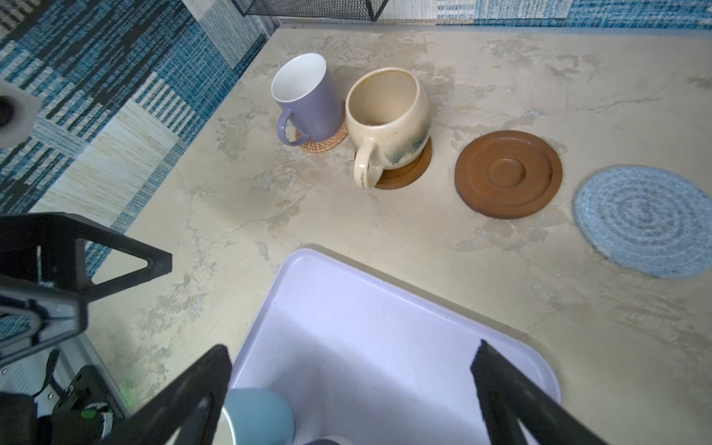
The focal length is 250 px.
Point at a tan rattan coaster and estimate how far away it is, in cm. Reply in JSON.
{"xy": [323, 145], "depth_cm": 40.9}
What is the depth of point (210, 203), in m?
0.447
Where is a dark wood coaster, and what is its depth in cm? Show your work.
Location: (404, 175)
Endpoints: (381, 189), (432, 152)
Size in the image = √((432 - 381)² + (189 - 152)²) = 63 px
Actual size ≈ 8.2 cm
Depth = focal length × actual size / size in the image = 250 × 8.2 / 63 = 32.5 cm
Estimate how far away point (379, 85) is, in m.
0.308
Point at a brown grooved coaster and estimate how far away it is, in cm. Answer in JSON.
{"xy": [508, 173], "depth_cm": 29.6}
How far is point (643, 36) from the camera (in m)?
0.318
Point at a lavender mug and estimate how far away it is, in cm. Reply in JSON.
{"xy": [308, 100], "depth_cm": 34.0}
